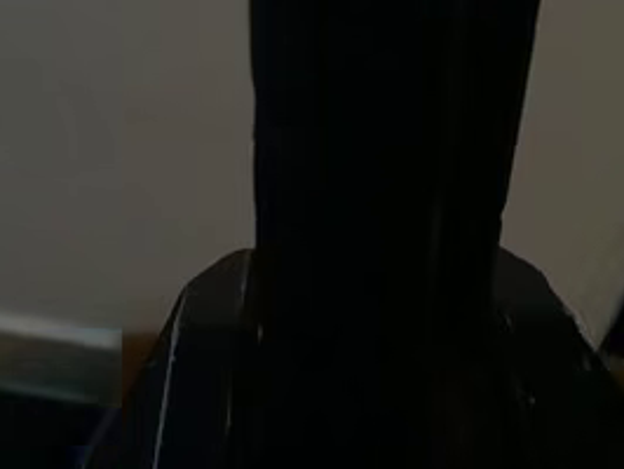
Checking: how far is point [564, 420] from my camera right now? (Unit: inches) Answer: About 2.8 in
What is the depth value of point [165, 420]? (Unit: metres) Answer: About 0.069 m
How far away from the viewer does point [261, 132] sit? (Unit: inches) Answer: About 2.6 in
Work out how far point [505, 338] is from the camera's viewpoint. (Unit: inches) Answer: About 3.0 in
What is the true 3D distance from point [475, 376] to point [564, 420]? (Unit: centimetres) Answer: About 0.7 cm
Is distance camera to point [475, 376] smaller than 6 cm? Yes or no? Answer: No
